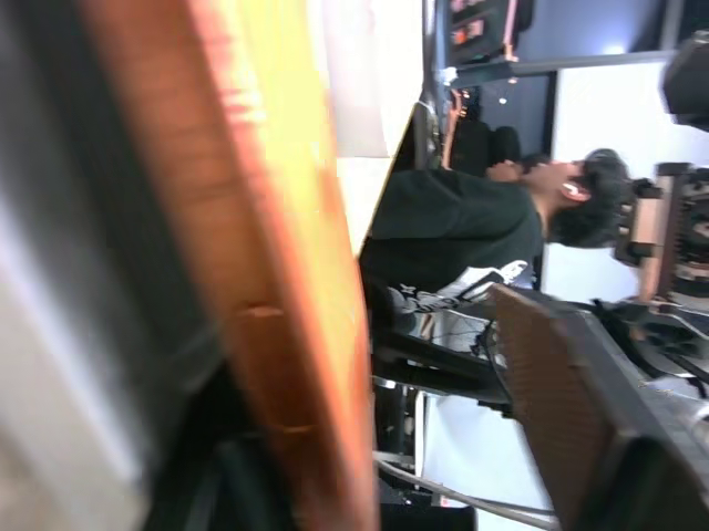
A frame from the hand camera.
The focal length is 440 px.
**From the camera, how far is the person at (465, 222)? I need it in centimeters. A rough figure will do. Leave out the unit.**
90

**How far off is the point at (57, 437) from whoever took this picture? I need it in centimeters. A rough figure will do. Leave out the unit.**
6

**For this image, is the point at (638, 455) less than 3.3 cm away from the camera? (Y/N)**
N

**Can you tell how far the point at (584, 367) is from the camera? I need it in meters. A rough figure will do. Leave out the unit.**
0.07

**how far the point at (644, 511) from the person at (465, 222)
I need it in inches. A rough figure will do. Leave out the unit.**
34

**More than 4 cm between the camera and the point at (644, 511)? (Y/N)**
Y

